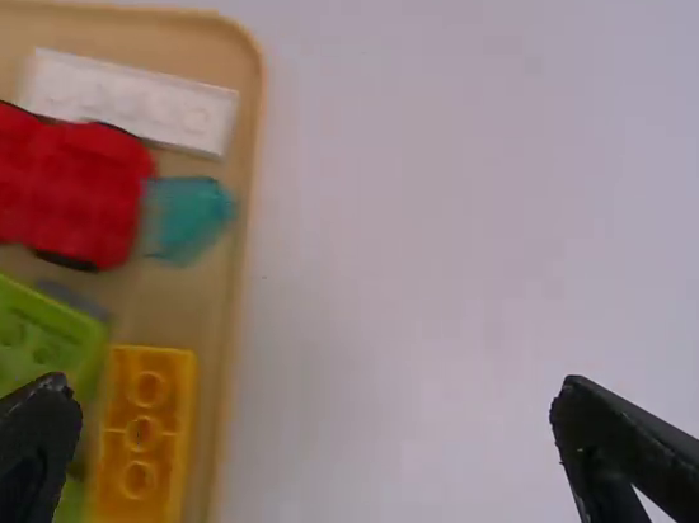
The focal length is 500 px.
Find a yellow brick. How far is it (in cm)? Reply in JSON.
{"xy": [144, 434], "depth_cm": 18.6}
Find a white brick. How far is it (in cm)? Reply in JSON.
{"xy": [130, 100], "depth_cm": 22.3}
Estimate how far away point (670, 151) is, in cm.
24.3
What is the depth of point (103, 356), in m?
0.198
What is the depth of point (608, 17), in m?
0.257
